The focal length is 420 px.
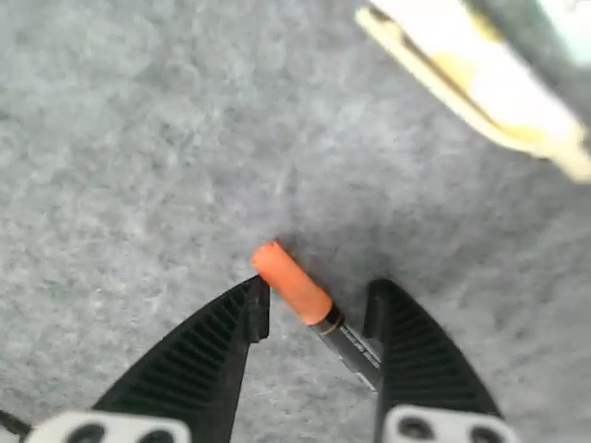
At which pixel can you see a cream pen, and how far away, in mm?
(471,84), 84 mm

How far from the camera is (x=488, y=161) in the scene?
0.10 m

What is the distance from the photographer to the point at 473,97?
0.281 ft

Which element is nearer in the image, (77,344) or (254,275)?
(254,275)

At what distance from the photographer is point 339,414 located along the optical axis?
0.15 meters

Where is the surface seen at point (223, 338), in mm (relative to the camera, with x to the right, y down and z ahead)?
(-20, 28, 101)

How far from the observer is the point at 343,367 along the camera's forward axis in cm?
13.8

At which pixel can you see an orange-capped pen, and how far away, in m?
[287, 279], 0.114 m

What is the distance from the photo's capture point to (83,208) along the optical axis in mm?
118

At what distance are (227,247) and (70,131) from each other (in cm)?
5.0

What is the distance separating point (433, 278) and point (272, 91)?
0.07 metres

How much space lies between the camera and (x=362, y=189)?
0.10 metres

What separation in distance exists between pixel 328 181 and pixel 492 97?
1.58 inches

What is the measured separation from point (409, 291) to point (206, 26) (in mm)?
85

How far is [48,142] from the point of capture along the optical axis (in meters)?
0.11

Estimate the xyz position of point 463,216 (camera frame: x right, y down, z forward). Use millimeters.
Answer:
(39, -1, 103)

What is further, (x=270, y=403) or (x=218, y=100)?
(x=270, y=403)

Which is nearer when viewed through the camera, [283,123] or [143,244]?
[283,123]

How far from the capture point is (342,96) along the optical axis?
9.3 centimetres
